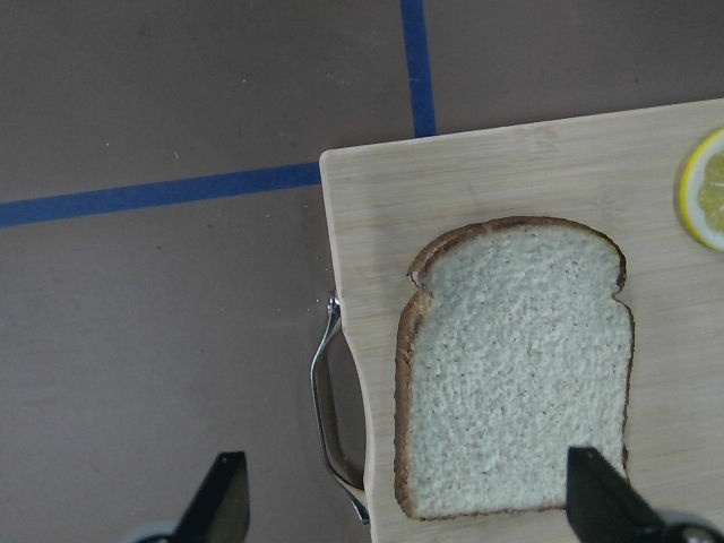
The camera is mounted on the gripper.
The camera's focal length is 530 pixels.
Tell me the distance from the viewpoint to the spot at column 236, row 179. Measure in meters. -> ~0.229 meters
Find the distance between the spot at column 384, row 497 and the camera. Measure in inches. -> ~9.7 inches
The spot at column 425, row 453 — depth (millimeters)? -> ~233 millimeters
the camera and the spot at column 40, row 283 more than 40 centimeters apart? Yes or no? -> No
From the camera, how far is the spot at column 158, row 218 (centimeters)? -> ~22.9 centimeters
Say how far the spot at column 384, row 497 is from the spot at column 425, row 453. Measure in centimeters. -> ~3.5 centimeters
